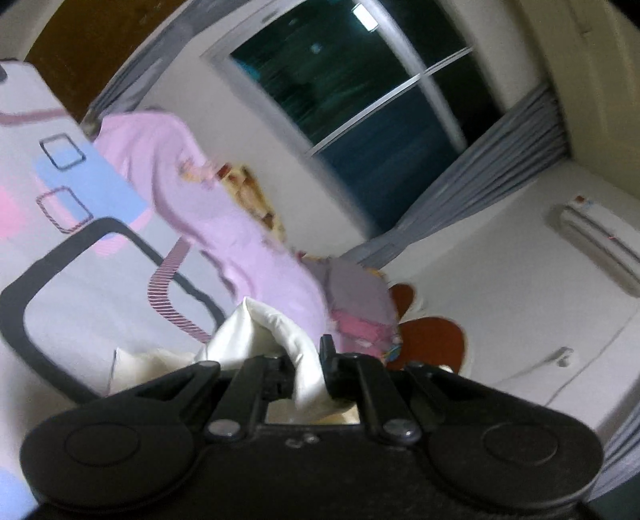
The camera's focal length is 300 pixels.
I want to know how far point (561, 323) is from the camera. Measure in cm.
120.8 centimetres, roughly.
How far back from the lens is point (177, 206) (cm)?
61.7 centimetres.
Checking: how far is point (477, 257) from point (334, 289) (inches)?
~43.2 inches
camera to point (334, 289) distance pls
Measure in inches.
About 64.7 inches from the camera.
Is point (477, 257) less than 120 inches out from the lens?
Yes.
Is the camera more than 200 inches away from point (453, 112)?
No.
